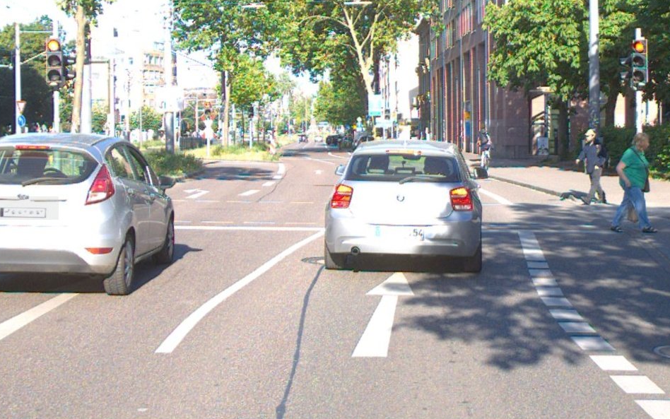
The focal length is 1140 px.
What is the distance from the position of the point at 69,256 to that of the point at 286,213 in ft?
38.7

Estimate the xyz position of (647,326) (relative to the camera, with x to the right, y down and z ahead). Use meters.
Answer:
(2.59, 0.92, 9.38)

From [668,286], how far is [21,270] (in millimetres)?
6363

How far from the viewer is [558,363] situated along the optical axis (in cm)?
795

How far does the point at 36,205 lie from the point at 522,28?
3614cm

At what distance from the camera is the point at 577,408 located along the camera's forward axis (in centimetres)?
665

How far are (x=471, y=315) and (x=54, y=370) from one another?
3.85 metres

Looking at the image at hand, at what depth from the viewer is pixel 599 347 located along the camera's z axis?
8541 millimetres

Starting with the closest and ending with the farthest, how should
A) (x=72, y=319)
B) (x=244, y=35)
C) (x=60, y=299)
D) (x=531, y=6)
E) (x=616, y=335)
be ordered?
(x=616, y=335)
(x=72, y=319)
(x=60, y=299)
(x=531, y=6)
(x=244, y=35)

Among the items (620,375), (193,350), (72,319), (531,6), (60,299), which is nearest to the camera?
(620,375)

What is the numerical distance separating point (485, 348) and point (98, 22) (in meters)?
21.4

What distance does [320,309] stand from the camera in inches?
410

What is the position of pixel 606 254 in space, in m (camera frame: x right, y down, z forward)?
(3.47, 0.56, 14.50)

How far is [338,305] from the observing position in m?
10.5

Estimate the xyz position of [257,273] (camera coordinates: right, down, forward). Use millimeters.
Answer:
(-842, 665, 12634)

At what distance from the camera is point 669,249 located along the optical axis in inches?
592

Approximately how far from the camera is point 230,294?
36.4 feet

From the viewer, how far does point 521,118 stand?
65.2 metres

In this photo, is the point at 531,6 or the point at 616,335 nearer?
the point at 616,335

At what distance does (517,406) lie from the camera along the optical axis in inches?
265

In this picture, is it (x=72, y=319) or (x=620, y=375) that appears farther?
(x=72, y=319)

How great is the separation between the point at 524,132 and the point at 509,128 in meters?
0.89
